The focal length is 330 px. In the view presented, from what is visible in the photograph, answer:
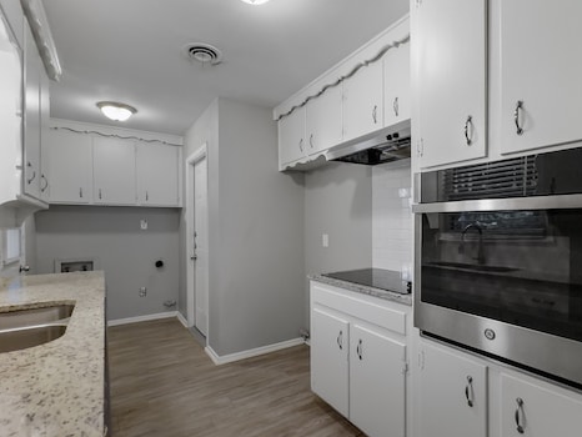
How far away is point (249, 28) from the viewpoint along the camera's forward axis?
6.87 feet

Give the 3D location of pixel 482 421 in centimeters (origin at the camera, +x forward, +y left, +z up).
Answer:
(119, -75, -78)

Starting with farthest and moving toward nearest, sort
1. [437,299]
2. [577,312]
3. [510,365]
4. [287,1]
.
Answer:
1. [287,1]
2. [437,299]
3. [510,365]
4. [577,312]

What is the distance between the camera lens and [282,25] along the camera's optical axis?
6.73ft

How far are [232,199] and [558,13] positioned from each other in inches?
104

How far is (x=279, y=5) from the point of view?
187 cm

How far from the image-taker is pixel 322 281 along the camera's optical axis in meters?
2.23

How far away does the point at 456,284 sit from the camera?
1306mm

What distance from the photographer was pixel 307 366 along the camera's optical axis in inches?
115

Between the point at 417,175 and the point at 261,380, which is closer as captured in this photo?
the point at 417,175

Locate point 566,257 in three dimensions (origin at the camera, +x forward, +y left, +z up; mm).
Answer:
(980, -889, -127)

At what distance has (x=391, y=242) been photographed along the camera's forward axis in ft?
8.19

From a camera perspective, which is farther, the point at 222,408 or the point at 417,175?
the point at 222,408

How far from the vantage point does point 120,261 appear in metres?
4.49

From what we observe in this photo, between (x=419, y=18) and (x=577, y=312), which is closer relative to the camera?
(x=577, y=312)

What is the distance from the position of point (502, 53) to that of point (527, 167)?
441 millimetres

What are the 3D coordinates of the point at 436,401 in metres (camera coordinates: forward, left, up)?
(1.37, -0.64, -0.80)

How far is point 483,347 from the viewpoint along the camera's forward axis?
1.18m

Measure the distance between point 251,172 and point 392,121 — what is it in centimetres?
167

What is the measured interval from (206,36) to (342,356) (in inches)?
87.2

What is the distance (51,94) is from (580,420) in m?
4.22

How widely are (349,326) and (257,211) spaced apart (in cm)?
169

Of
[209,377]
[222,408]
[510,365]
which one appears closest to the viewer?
[510,365]
